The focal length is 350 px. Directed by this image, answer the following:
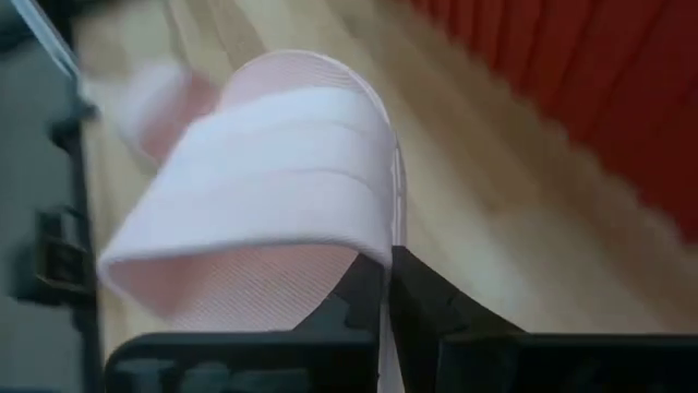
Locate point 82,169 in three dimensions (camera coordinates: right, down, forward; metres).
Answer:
(-0.295, -0.031, 0.387)

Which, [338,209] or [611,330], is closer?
[338,209]

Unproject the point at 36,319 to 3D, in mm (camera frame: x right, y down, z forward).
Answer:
(-276, 107, 309)

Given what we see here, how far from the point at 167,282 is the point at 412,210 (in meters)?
0.195

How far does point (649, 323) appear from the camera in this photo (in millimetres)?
217

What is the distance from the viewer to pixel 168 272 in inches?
5.24

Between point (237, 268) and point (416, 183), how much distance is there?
18.8cm

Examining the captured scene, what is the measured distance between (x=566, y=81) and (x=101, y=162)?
1.466ft

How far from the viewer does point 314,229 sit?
0.093m

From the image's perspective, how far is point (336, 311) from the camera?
6.5 cm

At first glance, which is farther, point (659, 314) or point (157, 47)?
point (157, 47)

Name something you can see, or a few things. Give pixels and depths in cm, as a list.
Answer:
- strap (274, 164): 11.6 cm

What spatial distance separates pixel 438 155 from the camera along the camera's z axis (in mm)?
302

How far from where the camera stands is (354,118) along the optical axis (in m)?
0.134

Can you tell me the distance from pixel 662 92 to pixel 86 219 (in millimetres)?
465

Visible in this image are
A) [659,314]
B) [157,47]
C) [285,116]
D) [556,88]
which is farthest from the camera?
[157,47]

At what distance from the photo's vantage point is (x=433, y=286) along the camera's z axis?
0.251 ft

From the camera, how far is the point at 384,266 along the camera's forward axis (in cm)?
9.0
